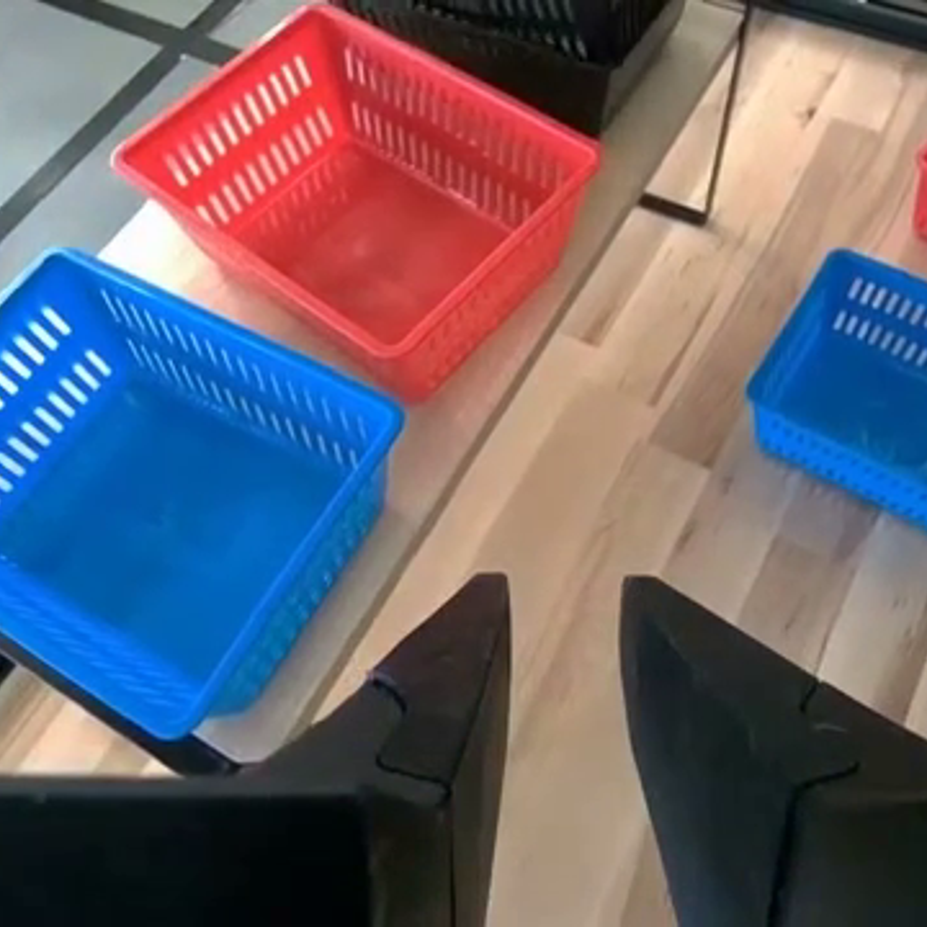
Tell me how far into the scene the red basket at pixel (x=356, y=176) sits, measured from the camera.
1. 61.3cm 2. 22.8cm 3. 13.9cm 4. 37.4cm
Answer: 4. 37.4cm
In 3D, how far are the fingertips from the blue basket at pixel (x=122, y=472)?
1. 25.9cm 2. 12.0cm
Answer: 1. 25.9cm
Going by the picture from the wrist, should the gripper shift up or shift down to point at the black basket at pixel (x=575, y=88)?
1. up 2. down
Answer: 1. up
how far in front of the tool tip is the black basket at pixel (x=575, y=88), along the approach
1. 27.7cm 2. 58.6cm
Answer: 1. 27.7cm
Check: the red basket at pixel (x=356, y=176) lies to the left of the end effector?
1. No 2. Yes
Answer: 2. Yes
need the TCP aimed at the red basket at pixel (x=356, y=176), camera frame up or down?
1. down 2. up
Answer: 2. up
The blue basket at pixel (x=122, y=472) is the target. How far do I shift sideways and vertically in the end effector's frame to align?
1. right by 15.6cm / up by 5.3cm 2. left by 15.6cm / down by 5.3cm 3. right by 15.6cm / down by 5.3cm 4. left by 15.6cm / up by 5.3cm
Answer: 2. left by 15.6cm / down by 5.3cm
